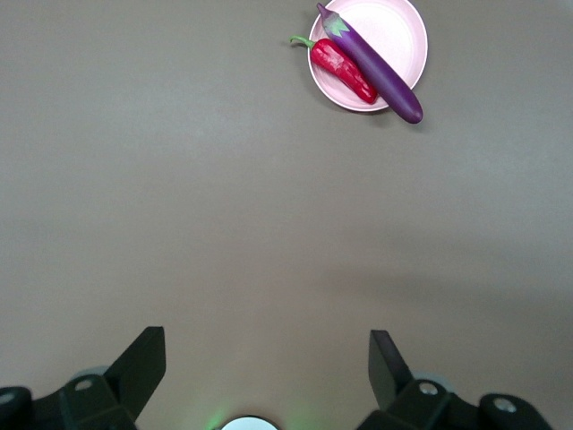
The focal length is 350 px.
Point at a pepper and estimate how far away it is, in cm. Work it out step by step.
Location: (327, 55)
Opposite edges: (301, 36), (376, 92)
Size in the image = sqrt((376 - 301)^2 + (92 - 36)^2) = 94 px
True size: about 15.6 cm
Distance from the camera = focal length * true size / size in the image = 350 * 15.6 / 94 = 58.1 cm
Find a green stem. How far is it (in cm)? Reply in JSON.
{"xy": [303, 39], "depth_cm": 57.1}
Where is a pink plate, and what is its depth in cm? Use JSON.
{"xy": [389, 24], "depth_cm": 58.9}
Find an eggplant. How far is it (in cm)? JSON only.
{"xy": [379, 73], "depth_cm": 54.9}
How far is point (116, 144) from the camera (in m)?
0.646
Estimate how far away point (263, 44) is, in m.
0.608
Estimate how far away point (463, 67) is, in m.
0.597
